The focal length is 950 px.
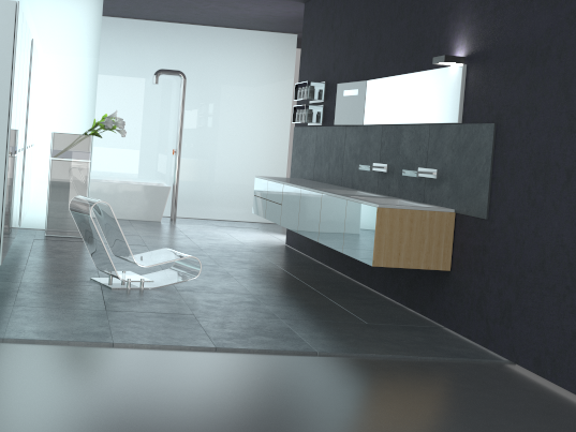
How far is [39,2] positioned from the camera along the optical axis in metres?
13.9

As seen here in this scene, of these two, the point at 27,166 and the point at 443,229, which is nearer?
the point at 443,229

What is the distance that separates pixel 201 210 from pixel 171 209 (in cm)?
97

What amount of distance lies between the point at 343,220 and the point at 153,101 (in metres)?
9.47

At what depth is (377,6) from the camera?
37.1 feet

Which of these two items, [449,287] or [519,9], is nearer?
[519,9]

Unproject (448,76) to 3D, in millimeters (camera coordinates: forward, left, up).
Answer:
(8987, -1493, 1303)

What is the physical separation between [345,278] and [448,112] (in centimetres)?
334

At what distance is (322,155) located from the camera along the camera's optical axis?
519 inches

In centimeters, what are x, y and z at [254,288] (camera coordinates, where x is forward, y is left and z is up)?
(1018, 36, -78)

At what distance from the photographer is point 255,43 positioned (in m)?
18.5

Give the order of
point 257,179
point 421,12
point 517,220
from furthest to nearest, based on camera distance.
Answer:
point 257,179 → point 421,12 → point 517,220

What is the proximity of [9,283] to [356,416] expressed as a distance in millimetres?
4636

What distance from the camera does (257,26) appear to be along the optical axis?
17960 mm

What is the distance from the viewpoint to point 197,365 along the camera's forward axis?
21.6ft

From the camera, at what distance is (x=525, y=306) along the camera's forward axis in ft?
24.4

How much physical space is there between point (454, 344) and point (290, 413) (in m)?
2.83

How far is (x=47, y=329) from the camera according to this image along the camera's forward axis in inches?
283

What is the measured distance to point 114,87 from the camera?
1798 centimetres

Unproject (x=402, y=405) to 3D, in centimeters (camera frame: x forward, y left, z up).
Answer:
(605, -71, -118)

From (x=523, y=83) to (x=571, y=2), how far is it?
0.82 meters

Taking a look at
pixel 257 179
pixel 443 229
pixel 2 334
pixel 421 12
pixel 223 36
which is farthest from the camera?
pixel 223 36

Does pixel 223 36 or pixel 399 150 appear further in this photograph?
pixel 223 36
